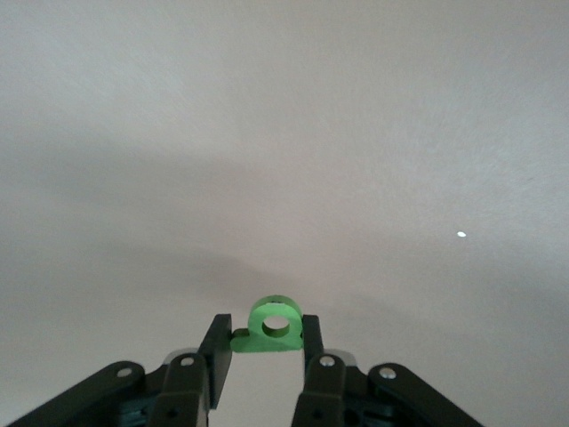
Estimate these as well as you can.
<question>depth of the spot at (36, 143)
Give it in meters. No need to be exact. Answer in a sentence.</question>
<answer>The camera is 0.23 m from the spot at (36, 143).</answer>
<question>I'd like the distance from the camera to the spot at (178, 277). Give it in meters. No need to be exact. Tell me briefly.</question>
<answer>Approximately 0.24 m.</answer>
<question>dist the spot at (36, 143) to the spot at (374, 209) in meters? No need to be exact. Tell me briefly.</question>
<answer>Somewhere around 0.23 m.</answer>
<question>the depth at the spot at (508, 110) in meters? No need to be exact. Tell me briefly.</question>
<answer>About 0.21 m.</answer>
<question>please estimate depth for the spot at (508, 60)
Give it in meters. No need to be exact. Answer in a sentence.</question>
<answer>It's about 0.20 m away.</answer>
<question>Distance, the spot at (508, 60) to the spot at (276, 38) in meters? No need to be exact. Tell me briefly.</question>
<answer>approx 0.14 m</answer>
